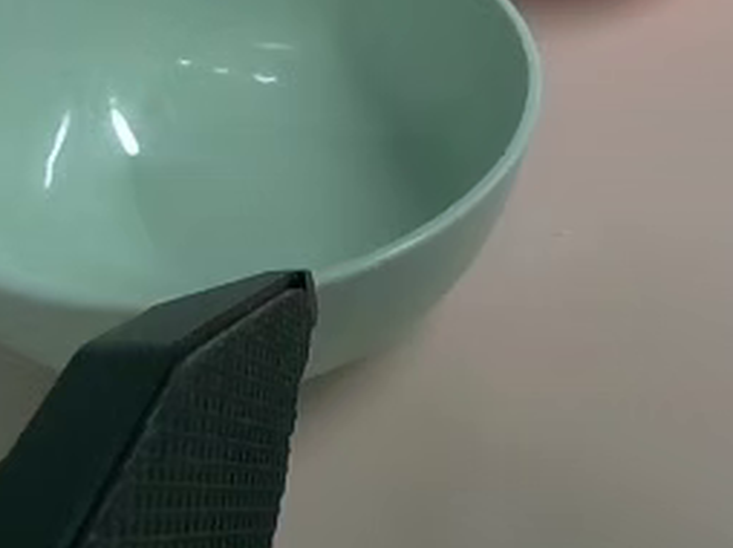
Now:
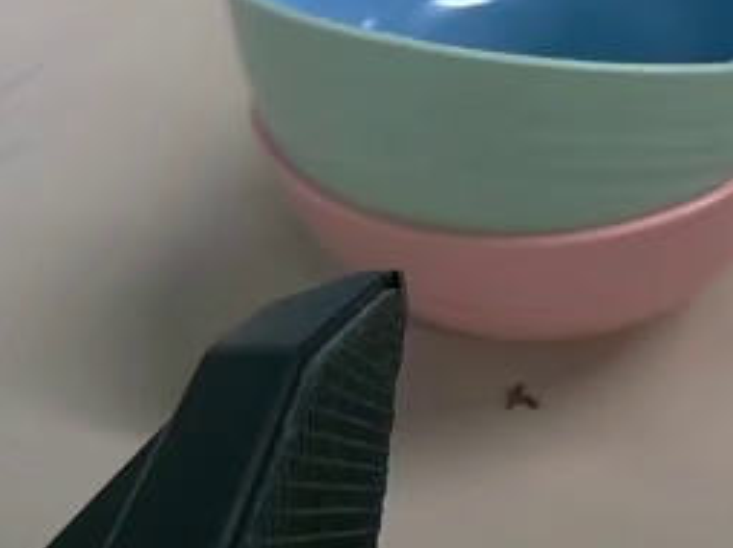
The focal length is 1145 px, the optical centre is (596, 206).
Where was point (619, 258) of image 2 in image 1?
moved
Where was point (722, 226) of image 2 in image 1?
moved
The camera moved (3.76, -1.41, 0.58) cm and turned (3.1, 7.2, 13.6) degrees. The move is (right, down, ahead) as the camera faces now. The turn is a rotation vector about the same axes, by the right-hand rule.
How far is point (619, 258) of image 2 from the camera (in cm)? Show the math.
Same point in image 1: it moved, so can't triangulate
Estimated depth ≈ 22.8 cm
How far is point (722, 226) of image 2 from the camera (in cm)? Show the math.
Same point in image 1: it moved, so can't triangulate
Estimated depth ≈ 23.8 cm
